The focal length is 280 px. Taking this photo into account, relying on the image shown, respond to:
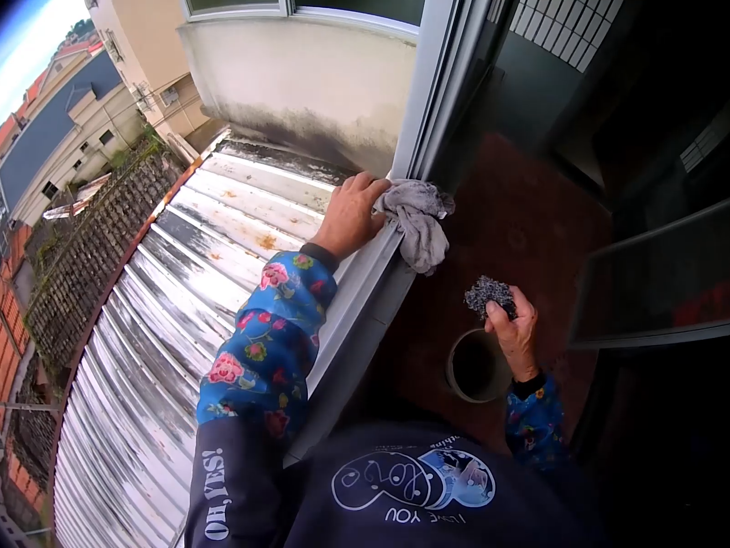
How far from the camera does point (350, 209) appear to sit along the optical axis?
1.201 ft

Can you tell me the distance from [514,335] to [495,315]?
4.1 centimetres

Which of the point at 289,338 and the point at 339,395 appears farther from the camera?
the point at 339,395

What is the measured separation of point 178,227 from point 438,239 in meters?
2.09

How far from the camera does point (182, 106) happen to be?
3356mm

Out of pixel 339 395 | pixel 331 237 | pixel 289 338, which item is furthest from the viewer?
pixel 339 395

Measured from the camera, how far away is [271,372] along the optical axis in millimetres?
269

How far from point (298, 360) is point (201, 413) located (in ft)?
0.41

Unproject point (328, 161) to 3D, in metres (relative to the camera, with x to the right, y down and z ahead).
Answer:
(-0.252, -0.797, 1.874)

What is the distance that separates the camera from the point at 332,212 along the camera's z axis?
38.1 centimetres

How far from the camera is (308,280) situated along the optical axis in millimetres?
308

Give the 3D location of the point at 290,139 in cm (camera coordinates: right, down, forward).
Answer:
(-51.1, -93.8, 175.4)

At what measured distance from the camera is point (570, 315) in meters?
1.34

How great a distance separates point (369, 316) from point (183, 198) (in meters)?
2.19

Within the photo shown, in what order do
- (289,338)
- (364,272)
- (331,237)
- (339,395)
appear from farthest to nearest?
(364,272)
(339,395)
(331,237)
(289,338)

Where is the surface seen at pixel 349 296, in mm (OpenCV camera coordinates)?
(-26, 37, 469)

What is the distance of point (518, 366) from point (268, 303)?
33.1 centimetres

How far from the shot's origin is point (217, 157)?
6.741ft

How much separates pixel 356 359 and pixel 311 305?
18.8 centimetres

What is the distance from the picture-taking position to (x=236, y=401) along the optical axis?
22.1 cm

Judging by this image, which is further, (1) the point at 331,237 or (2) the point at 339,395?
(2) the point at 339,395

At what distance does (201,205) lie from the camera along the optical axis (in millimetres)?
1874
